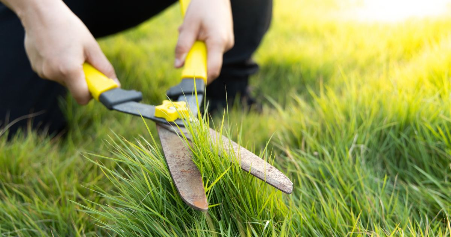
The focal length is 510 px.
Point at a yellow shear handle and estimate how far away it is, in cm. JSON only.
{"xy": [97, 81], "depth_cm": 76.4}
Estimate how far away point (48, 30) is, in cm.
73.5
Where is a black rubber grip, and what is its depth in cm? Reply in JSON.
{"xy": [119, 97], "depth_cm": 74.6}
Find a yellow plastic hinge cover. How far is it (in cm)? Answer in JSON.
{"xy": [171, 110], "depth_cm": 68.7}
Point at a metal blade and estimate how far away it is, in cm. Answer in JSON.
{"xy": [247, 160], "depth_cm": 60.0}
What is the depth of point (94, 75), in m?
0.770
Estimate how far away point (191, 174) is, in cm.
59.5
